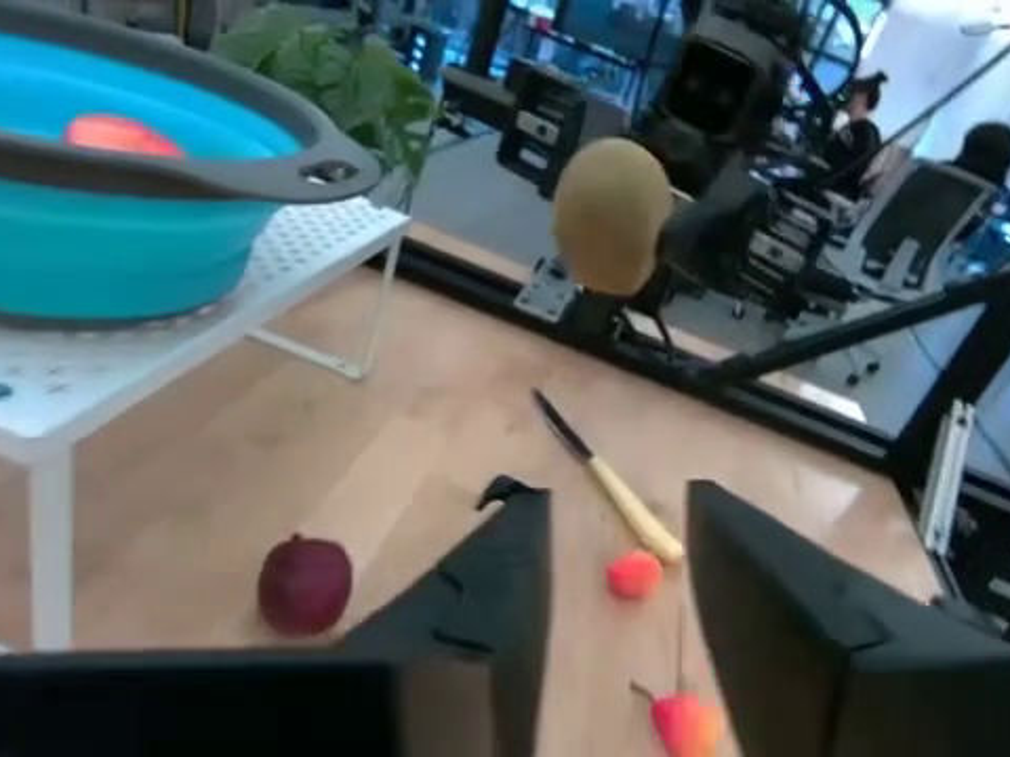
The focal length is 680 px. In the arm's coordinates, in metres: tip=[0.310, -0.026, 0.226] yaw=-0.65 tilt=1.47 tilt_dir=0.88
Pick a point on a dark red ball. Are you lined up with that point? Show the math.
Dark red ball: at (306, 566)
Going straight down, the gripper lands: below the picture
Gap right in the picture ≈ -0.066 m
Gap up in the picture ≈ 0.160 m
Picture right, in the arm's axes = (cos(yaw), sin(yaw)) = (cos(-0.65), sin(-0.65)) = (0.796, -0.605)
Picture up, in the arm's axes = (-sin(yaw), cos(yaw)) = (0.605, 0.796)
Move = gap right · picture right + gap up · picture up = -0.066 · (0.796, -0.605) + 0.160 · (0.605, 0.796) = (0.044, 0.167) m
Goal = tip + move = (0.310, -0.026) + (0.044, 0.167) = (0.354, 0.141) m
Length of the move = √(0.044² + 0.167²) = 0.173 m
Lined up (within 0.02 m)? 0.173 ≥ 0.02, so no
